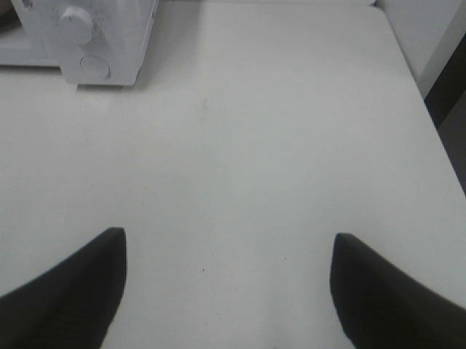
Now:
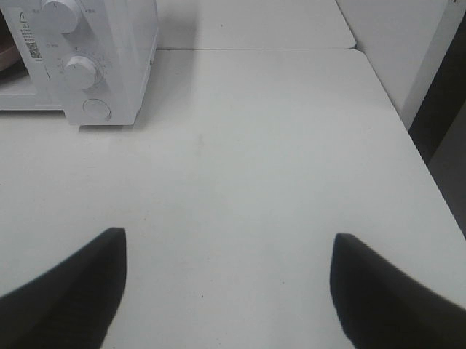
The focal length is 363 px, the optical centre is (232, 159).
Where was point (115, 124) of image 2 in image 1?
[115, 84]
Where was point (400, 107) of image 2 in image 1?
[419, 74]
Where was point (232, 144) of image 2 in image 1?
[239, 109]
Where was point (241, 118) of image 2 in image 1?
[249, 81]
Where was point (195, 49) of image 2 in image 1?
[201, 1]
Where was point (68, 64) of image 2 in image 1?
[63, 15]
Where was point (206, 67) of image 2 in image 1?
[213, 22]
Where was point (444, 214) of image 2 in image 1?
[458, 192]
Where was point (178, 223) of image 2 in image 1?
[180, 192]
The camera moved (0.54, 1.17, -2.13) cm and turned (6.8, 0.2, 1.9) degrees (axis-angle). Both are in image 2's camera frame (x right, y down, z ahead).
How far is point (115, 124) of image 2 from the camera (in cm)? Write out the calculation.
In image 1: (115, 84)
Lens distortion: small
Without the rotation = (115, 84) rotated by (-6.8, -0.2, -1.9) degrees = (114, 132)
Disparity in y = 132 − 124 = 8 px, too small to triangulate
Depth by eye ≈ 48.3 cm
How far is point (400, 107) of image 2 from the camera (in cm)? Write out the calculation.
In image 1: (419, 74)
Lens distortion: small
Without the rotation = (419, 74) rotated by (-6.8, -0.2, -1.9) degrees = (411, 113)
Disparity in x = 411 − 400 = 11 px
Pixels from centre = 411 − 232 = 179 px
Depth = (focal length × move right − pixels from centre × move ahead) ÷ disparity = (363 × 0.54 − 179 × (-2.13)) ÷ 11 = (196.02 − (-381.27)) ÷ 11 = 577.29 ÷ 11 = 52.5 cm
